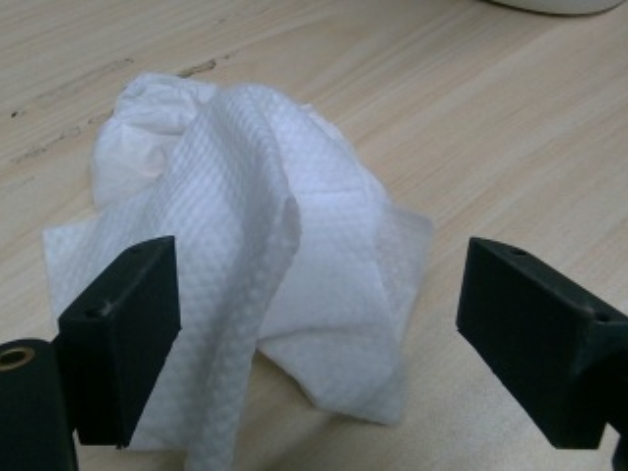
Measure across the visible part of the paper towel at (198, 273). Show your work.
Actual size: about 12.7 cm
Edges: (44, 248), (410, 308)
Size in pixels = sqrt((410 - 44)^2 + (308 - 248)^2) = 371 px
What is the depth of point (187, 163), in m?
0.131
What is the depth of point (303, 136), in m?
0.133
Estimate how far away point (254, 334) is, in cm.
8.4
